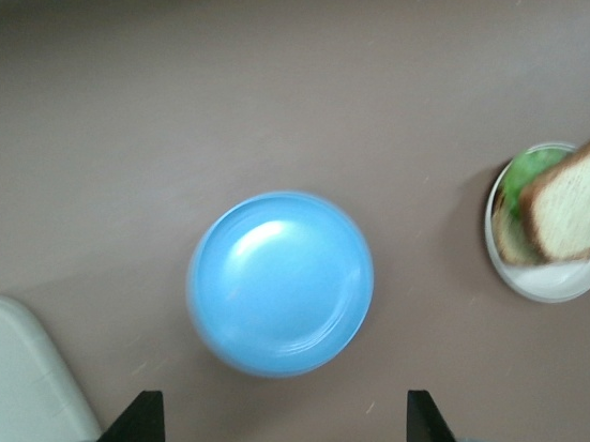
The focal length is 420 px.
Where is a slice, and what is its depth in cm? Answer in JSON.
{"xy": [577, 203], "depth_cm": 48.3}
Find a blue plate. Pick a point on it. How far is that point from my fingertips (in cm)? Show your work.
Where the fingertips would meet: pixel (286, 400), depth ≈ 16.4 cm
Blue plate: pixel (280, 284), depth ≈ 47.0 cm
Forward = object depth - fingertip depth = 47.0 - 16.4 = 30.6 cm
Right of the fingertips ≈ -2.7 cm
Down from the fingertips ≈ -1.6 cm
Total distance = sqrt(forward^2 + right^2 + down^2) = sqrt(30.6^2 + (-2.7)^2 + (-1.6)^2) = 30.8 cm
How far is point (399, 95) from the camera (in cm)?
50.1
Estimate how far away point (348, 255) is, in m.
0.480
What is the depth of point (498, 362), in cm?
53.5
